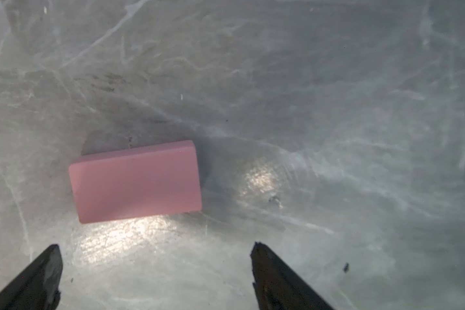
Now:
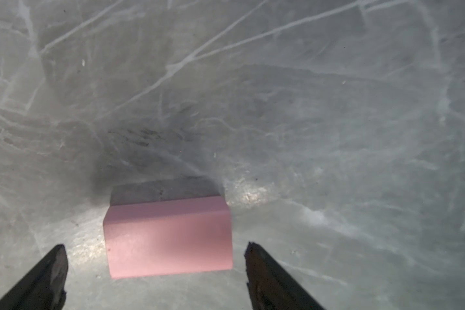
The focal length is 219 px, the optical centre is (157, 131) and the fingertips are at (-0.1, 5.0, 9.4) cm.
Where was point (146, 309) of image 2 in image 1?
[123, 264]
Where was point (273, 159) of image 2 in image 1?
[243, 98]
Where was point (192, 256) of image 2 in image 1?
[160, 201]
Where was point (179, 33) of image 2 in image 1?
out of view
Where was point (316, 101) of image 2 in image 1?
[284, 32]
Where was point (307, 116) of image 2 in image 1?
[275, 49]
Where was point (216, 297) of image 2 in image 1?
[194, 249]
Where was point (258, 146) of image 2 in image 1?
[226, 84]
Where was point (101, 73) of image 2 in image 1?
[63, 19]
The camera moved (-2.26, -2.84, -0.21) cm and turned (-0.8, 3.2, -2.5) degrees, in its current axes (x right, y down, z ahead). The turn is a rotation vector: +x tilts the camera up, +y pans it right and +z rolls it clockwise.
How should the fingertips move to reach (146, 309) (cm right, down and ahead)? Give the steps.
In image 1: (123, 264)
Lens distortion: small
Corrected for the turn = (123, 264) rotated by (0.8, -3.2, 2.5) degrees = (105, 259)
Disparity in y = 259 - 309 = -50 px
Pixels from centre = 259 - 131 = 128 px
Depth = (focal length · move down - pixels from centre · move ahead) / disparity = (219 · (-2.84) - 128 · (-0.21)) / (-50) = (-621.96 - (-26.88)) / (-50) = -595.08 / (-50) = 11.9 cm
Right of the camera ≈ -0.6 cm
Down from the camera ≈ 9.1 cm
Offset = (right, down, depth) - fingertips = (-0.6, 9.1, 11.9) - (-0.1, 5.0, 9.4) = (-0.5, 4.1, 2.5) cm
Is that point where the fingertips would close? no
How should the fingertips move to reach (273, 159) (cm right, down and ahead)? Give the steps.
In image 1: (243, 98)
Lens distortion: small
Corrected for the turn = (243, 98) rotated by (0.8, -3.2, 2.5) degrees = (231, 99)
Disparity in y = 99 - 159 = -60 px
Pixels from centre = 99 - 131 = -32 px
Depth = (focal length · move down - pixels from centre · move ahead) / disparity = (219 · (-2.84) - (-32) · (-0.21)) / (-60) = (-621.96 - 6.72) / (-60) = -628.68 / (-60) = 10.5 cm
Right of the camera = (x - centre x) · depth / focal length = (273 - 157) · 10.5 / 219 = 5.6 cm
Down from the camera = (y - centre y) · depth / focal length = (159 - 131) · 10.5 / 219 = 1.3 cm
Offset = (right, down, depth) - fingertips = (5.6, 1.3, 10.5) - (-0.1, 5.0, 9.4) = (5.7, -3.7, 1.1) cm
Is that point where the fingertips would close? no
